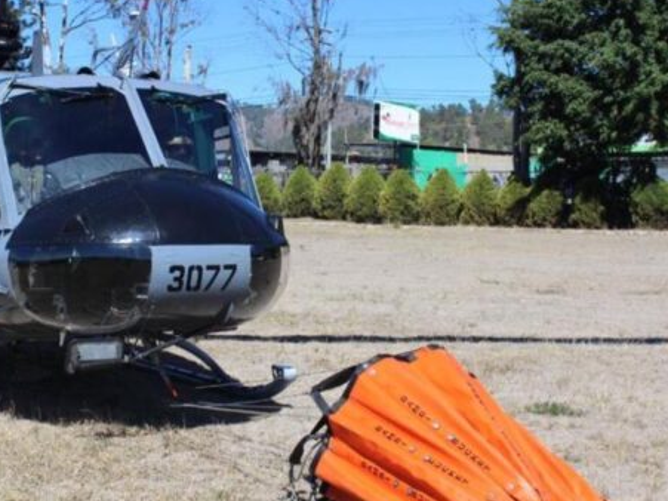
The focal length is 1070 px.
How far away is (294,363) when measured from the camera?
9.92 metres

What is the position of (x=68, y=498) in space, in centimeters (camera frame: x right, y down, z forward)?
(-137, 129, 549)

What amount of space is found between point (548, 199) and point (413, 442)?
32.6 m

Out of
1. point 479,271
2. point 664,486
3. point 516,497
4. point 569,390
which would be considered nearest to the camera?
point 516,497

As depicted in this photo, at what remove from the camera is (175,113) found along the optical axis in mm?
7343

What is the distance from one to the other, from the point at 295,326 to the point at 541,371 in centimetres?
362

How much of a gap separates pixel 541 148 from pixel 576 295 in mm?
22194

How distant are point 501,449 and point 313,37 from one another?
49.5m

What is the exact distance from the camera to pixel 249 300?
660 cm

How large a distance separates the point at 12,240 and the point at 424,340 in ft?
18.7

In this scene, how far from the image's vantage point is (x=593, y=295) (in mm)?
16017

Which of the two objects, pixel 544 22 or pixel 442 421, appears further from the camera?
pixel 544 22

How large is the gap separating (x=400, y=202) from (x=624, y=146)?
26.6 ft

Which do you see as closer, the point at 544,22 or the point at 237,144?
the point at 237,144

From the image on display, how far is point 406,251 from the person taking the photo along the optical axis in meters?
25.4

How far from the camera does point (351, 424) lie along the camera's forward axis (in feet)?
16.6

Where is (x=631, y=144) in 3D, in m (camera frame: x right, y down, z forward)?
(9.83, -3.50, 35.89)

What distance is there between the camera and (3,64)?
874cm

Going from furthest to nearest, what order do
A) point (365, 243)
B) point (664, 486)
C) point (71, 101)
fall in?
1. point (365, 243)
2. point (71, 101)
3. point (664, 486)

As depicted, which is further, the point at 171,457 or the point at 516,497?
the point at 171,457

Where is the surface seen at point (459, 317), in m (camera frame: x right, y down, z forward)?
(1.54, 0.83, 13.25)

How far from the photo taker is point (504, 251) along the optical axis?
2577 cm

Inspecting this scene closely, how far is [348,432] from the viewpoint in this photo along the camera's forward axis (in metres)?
5.06
